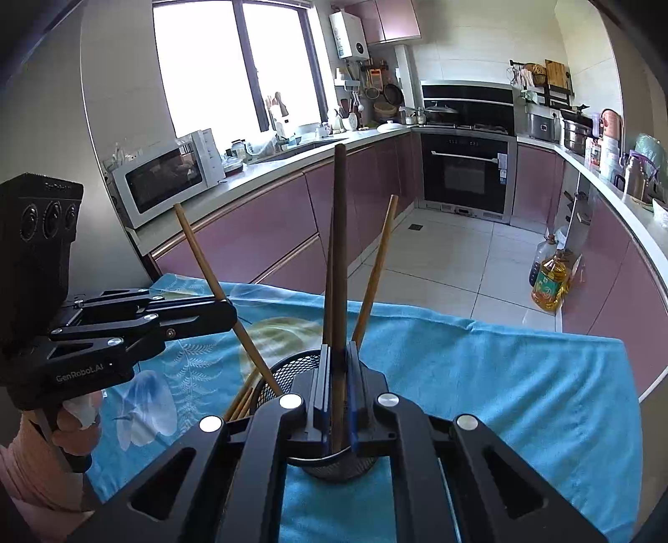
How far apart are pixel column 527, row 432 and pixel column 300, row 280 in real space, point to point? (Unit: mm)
I'd say 1116 mm.

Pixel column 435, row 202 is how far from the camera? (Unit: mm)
About 2167 mm from the camera.

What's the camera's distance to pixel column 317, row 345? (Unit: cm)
About 31.6 cm from the camera.

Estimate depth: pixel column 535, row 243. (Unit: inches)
61.7 in, roughly.

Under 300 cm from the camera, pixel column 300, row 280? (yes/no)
Yes

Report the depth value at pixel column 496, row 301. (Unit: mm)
Roughly 1248 mm from the viewpoint.

